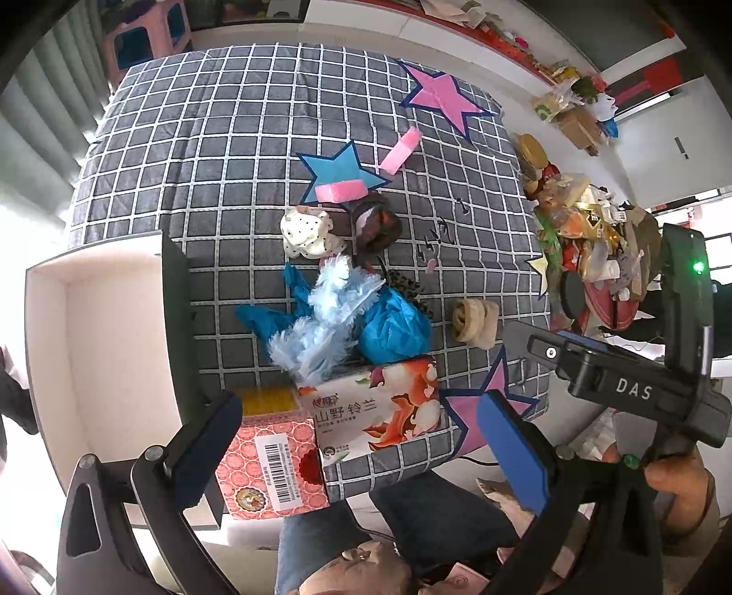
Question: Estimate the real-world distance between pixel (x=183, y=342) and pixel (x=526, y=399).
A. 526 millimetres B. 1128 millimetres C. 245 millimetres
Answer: A.

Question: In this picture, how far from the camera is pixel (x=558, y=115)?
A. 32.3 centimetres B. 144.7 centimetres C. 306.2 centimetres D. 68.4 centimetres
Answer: B.

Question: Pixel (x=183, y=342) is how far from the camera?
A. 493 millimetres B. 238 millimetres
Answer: B.

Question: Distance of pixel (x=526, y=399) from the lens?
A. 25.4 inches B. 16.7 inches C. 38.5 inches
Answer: B.

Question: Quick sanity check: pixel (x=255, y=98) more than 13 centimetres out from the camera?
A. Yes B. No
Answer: A.

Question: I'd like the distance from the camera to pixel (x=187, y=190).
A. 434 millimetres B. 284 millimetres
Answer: B.

